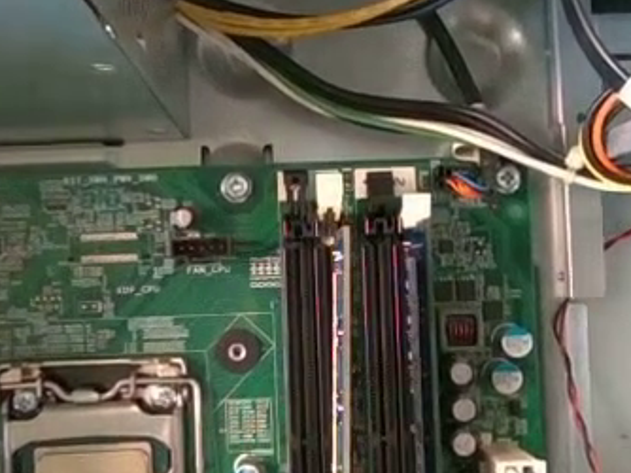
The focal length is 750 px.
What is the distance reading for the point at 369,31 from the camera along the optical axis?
0.21m

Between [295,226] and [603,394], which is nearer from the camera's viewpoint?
[295,226]

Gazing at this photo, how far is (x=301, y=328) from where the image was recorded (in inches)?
7.65

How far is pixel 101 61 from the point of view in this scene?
13.0cm

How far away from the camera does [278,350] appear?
0.20m

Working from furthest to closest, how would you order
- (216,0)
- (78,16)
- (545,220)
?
(545,220) → (216,0) → (78,16)

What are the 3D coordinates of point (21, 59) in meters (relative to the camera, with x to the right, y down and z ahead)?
(-0.050, -0.030, 0.127)

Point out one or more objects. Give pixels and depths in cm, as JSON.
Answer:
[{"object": "motherboard", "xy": [76, 237], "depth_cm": 19.8}]

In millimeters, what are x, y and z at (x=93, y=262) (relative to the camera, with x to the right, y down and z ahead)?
(-59, 7, 198)

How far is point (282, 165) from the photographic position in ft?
0.66

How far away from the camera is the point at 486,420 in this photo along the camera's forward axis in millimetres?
193

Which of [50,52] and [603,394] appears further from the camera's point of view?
[603,394]

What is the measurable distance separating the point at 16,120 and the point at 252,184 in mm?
61

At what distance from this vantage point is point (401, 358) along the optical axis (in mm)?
189

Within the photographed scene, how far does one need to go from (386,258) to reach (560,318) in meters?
0.06

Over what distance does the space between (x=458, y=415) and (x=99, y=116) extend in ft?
0.38

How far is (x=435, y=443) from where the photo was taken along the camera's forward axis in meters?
0.19

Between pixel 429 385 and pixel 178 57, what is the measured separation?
10.6cm
